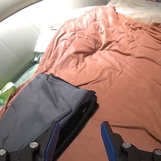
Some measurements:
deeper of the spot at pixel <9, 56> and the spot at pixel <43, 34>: The spot at pixel <43, 34>
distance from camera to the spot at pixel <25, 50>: 76.5 cm
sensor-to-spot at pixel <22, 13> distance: 68.6 cm
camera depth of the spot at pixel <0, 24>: 58.7 cm
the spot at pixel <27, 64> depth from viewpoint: 79.8 cm
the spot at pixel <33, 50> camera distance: 80.4 cm
